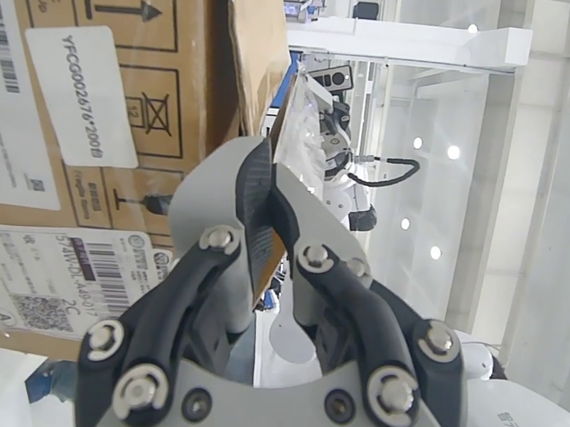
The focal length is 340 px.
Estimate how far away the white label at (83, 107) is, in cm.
11.8
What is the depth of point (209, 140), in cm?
12.4
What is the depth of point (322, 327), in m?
0.086
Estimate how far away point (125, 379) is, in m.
0.060
